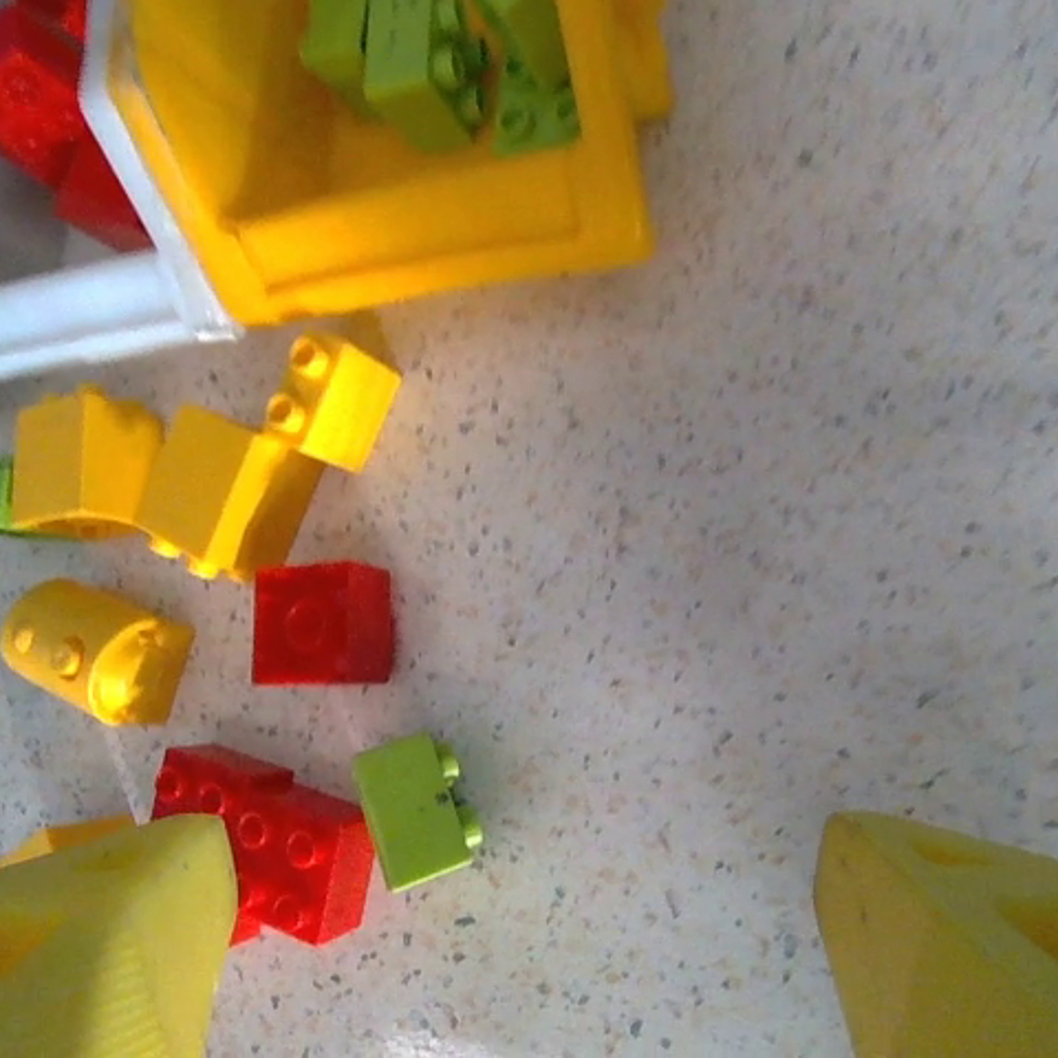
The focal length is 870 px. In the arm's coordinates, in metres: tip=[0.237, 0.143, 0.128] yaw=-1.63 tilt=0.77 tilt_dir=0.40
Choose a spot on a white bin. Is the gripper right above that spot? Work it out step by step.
White bin: at (5, 292)
Spot straight below the gripper: (727, 783)
Offset right in the picture ~ -0.200 m
Offset up in the picture ~ 0.145 m
Picture right, in the arm's axes = (cos(yaw), sin(yaw)) = (cos(-1.63), sin(-1.63)) = (-0.059, -0.998)
Picture up, in the arm's axes = (-sin(yaw), cos(yaw)) = (0.998, -0.059)
Move = offset right * picture right + offset up * picture up = -0.200 * (-0.059, -0.998) + 0.145 * (0.998, -0.059) = (0.157, 0.191) m
Target = tip + move = (0.237, 0.143) + (0.157, 0.191) = (0.394, 0.334) m
Distance to move = sqrt(0.157**2 + 0.191**2) = 0.247 m
Lined up (within 0.02 m)? 0.247 >= 0.02, so no
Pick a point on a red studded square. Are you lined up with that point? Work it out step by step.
Red studded square: at (322, 618)
Spot straight below the gripper: (727, 783)
Offset right in the picture ~ -0.097 m
Offset up in the picture ~ 0.042 m
Picture right, in the arm's axes = (cos(yaw), sin(yaw)) = (cos(-1.63), sin(-1.63)) = (-0.059, -0.998)
Picture up, in the arm's axes = (-sin(yaw), cos(yaw)) = (0.998, -0.059)
Move = offset right * picture right + offset up * picture up = -0.097 * (-0.059, -0.998) + 0.042 * (0.998, -0.059) = (0.048, 0.094) m
Target = tip + move = (0.237, 0.143) + (0.048, 0.094) = (0.285, 0.237) m
Distance to move = sqrt(0.048**2 + 0.094**2) = 0.106 m
Lined up (within 0.02 m)? 0.106 >= 0.02, so no
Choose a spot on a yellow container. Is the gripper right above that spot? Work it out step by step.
Yellow container: at (314, 214)
Spot straight below the gripper: (727, 783)
Offset right in the picture ~ -0.083 m
Offset up in the picture ~ 0.139 m
Picture right, in the arm's axes = (cos(yaw), sin(yaw)) = (cos(-1.63), sin(-1.63)) = (-0.059, -0.998)
Picture up, in the arm's axes = (-sin(yaw), cos(yaw)) = (0.998, -0.059)
Move = offset right * picture right + offset up * picture up = -0.083 * (-0.059, -0.998) + 0.139 * (0.998, -0.059) = (0.144, 0.075) m
Target = tip + move = (0.237, 0.143) + (0.144, 0.075) = (0.381, 0.218) m
Distance to move = sqrt(0.144**2 + 0.075**2) = 0.162 m
Lined up (within 0.02 m)? 0.162 >= 0.02, so no
